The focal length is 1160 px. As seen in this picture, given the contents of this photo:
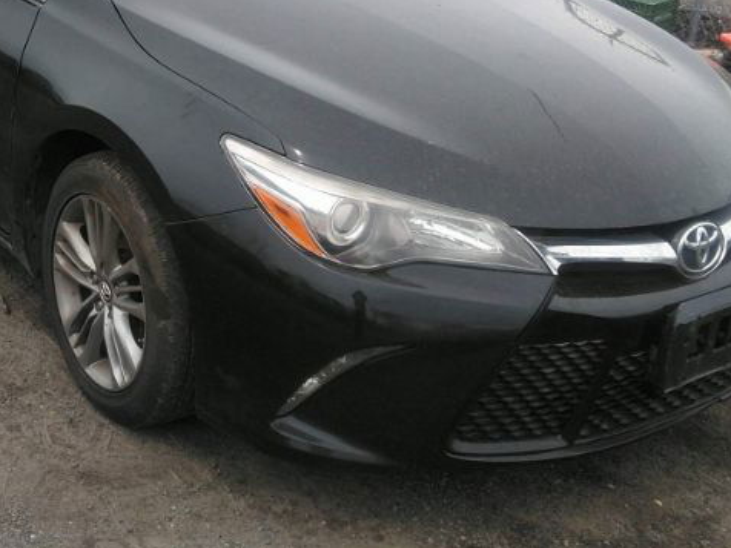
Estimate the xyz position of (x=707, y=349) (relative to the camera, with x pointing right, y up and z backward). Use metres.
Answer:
(0.77, -0.16, -2.83)

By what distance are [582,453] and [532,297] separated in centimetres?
47

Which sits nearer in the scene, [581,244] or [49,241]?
[581,244]

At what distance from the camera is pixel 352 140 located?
261cm

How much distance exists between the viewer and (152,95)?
109 inches

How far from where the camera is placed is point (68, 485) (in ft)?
9.33

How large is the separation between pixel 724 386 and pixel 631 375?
42 centimetres

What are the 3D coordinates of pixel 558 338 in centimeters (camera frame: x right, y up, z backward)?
(40, -13, -258)

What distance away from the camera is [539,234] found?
8.54 feet

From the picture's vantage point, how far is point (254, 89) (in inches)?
106

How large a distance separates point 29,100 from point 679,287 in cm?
170

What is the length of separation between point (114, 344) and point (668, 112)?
5.08 ft

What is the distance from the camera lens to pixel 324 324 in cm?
252

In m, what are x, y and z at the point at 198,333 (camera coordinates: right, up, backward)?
(-0.39, -0.14, -2.73)

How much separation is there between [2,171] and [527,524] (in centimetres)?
171

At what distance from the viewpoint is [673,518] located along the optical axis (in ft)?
9.99

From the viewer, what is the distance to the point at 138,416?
294cm

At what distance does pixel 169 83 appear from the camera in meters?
2.76

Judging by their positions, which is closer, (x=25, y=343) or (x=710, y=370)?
(x=710, y=370)

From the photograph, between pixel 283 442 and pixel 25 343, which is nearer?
pixel 283 442

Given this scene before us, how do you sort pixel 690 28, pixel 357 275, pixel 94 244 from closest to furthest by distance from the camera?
pixel 357 275 → pixel 94 244 → pixel 690 28

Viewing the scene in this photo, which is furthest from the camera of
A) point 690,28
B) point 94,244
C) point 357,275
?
point 690,28

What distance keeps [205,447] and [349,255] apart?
0.83 meters
